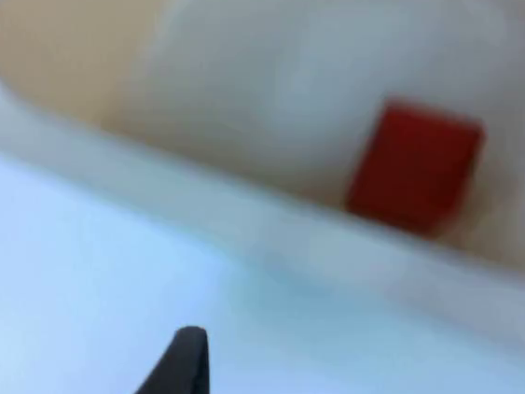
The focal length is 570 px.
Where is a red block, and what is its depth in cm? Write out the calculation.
Location: (414, 167)
Edge pixels: (366, 151), (466, 186)
Size in the image = √((466 − 366)² + (186 − 151)²) = 106 px
Actual size ≈ 5.1 cm
Distance = focal length × actual size / size in the image = 570 × 5.1 / 106 = 27.4 cm
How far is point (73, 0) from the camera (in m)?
0.288
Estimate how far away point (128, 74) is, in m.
0.338
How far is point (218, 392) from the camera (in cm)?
28.7
